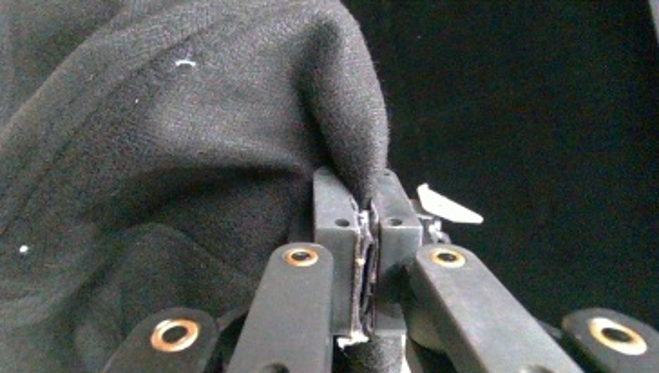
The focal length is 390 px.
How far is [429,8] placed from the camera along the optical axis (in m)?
1.146

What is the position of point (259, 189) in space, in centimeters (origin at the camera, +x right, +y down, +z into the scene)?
(-2.1, 0.1, 11.6)

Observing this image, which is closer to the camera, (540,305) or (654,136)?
(654,136)

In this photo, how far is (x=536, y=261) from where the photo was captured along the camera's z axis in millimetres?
1123

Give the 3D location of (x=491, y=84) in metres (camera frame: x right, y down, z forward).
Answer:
(0.445, -0.282, 1.085)

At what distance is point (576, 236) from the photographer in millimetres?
1039

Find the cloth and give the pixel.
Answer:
[134, 160]

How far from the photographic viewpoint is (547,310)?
3.747 ft

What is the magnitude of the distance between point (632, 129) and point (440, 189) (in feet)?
1.680

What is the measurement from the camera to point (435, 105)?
3.964ft

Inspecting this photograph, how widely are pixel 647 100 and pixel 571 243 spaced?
0.390 m

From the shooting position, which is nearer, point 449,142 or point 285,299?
point 285,299

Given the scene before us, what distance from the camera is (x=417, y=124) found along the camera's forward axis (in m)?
1.263

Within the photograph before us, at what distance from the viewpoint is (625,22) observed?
2.828ft

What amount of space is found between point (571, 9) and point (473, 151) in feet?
1.376

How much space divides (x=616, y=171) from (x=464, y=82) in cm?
43.7

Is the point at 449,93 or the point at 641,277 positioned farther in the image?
the point at 449,93

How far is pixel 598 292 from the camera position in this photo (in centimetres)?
104.2
